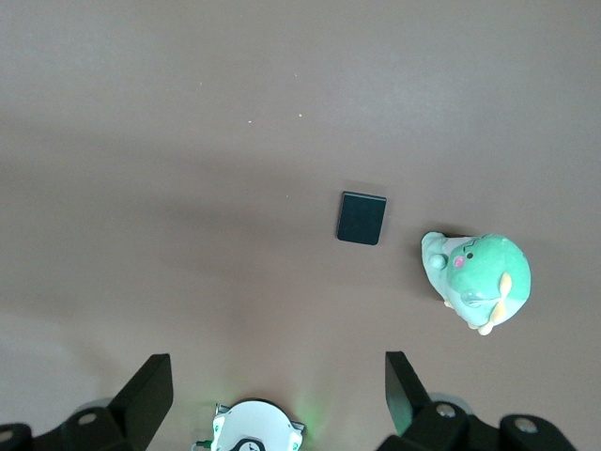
Counting objects from the left edge of the photo, would the phone be counted before the plush? Answer: yes
In 'from the camera, the phone is on the ___ of the plush', which option is incorrect, left or right? Answer: right
